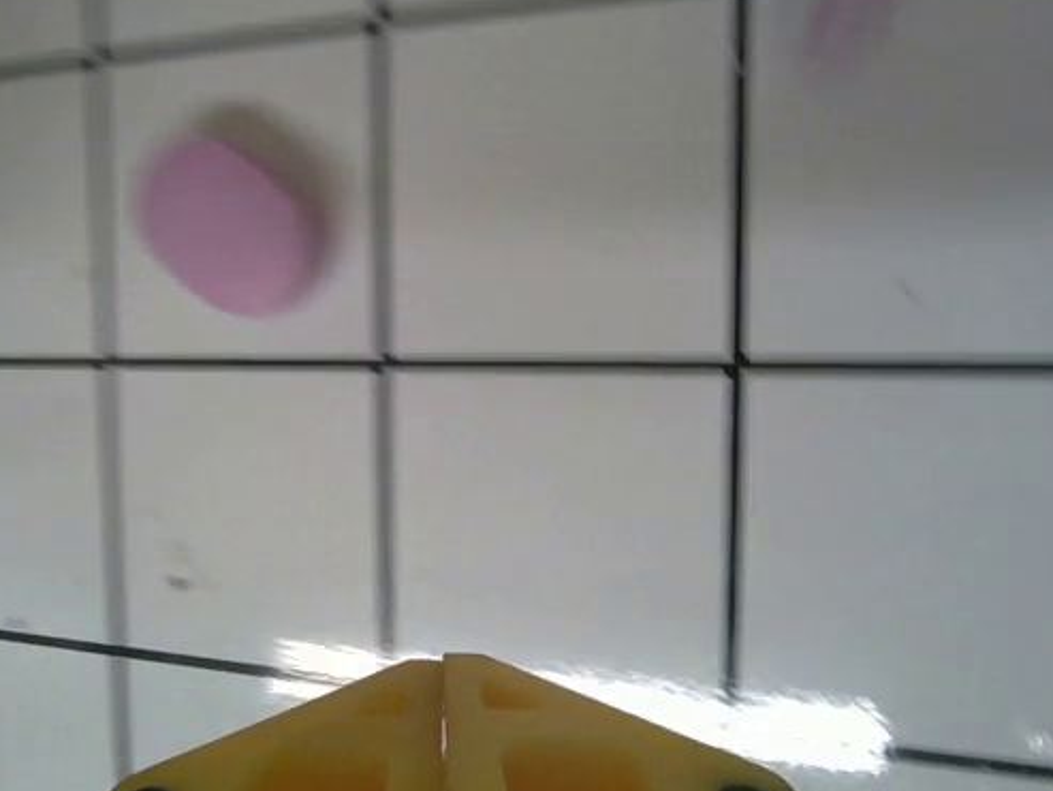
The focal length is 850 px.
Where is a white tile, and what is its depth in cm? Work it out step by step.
Location: (562, 204)
Edges: (561, 16), (561, 353)
Apparent span = 353 - 16 = 337 px
Actual span ~ 9.2 cm
Distance from the camera = focal length * actual span / apparent span = 850 * 9.2 / 337 = 23.2 cm
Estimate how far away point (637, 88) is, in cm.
22.5
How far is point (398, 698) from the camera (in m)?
0.08
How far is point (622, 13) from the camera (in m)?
0.23
